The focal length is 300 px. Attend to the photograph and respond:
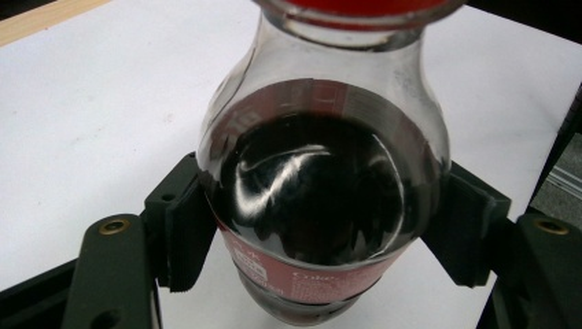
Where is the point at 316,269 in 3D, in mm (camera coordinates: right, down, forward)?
(6, 25, 71)

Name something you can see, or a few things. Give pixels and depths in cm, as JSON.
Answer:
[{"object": "cola bottle", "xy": [323, 199], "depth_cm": 6.7}]

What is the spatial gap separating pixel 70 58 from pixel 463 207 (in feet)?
1.248

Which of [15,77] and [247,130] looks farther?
[15,77]

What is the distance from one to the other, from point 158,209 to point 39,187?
0.219m

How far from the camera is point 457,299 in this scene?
0.620ft

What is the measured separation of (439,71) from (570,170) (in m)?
1.015

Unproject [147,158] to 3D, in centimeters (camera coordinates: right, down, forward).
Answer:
(-11.7, -0.5, 24.3)

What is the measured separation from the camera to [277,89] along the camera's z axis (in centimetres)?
6.5

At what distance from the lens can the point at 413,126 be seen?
2.65 inches

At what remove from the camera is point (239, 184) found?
0.071 metres

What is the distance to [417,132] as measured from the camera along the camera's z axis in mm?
68

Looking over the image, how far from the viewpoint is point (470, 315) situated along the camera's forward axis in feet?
0.603

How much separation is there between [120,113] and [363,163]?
269mm

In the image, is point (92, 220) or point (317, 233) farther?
point (92, 220)

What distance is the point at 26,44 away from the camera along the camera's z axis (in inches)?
12.58

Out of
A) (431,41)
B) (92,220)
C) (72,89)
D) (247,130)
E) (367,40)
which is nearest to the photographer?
(367,40)

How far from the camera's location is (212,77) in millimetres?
299
